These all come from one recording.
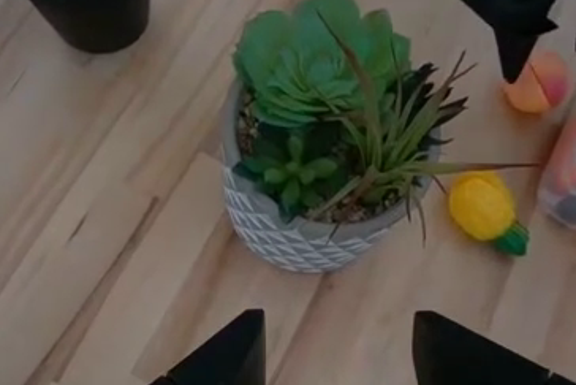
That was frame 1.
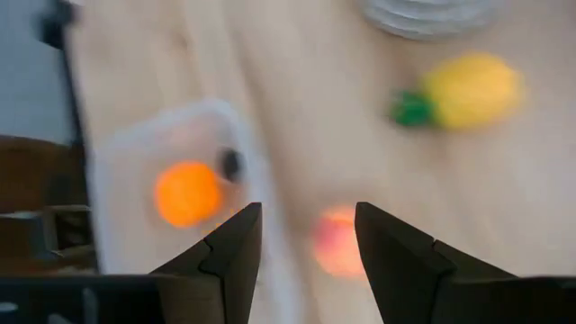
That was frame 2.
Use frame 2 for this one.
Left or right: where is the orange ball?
Left.
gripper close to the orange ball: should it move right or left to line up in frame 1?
Right.
